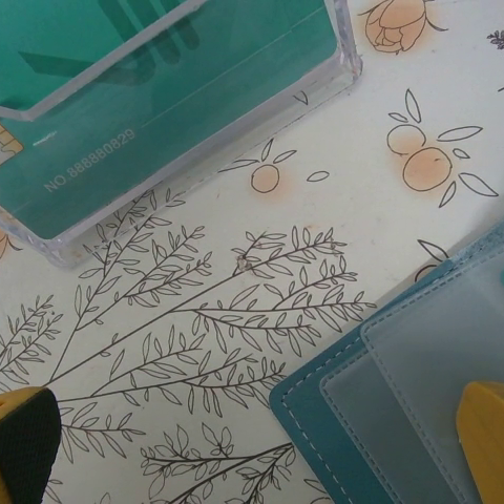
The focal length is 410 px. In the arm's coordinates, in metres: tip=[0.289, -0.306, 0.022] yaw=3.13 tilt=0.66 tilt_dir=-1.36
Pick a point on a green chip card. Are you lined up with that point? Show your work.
Green chip card: at (128, 95)
Where the gripper would land if lowered straight down: (267, 396)
Offset right in the picture ≈ -0.026 m
Offset up in the picture ≈ 0.072 m
Picture right, in the arm's axes = (cos(yaw), sin(yaw)) = (cos(3.13), sin(3.13)) = (-1.000, 0.012)
Picture up, in the arm's axes = (-sin(yaw), cos(yaw)) = (-0.012, -1.000)
Move = offset right × picture right + offset up × picture up = -0.026 × (-1.000, 0.012) + 0.072 × (-0.012, -1.000) = (0.025, -0.072) m
Goal = tip + move = (0.289, -0.306) + (0.025, -0.072) = (0.314, -0.378) m
Distance to move = √(0.025² + (-0.072)²) = 0.076 m
Lined up (within 0.02 m)? 0.076 ≥ 0.02, so no
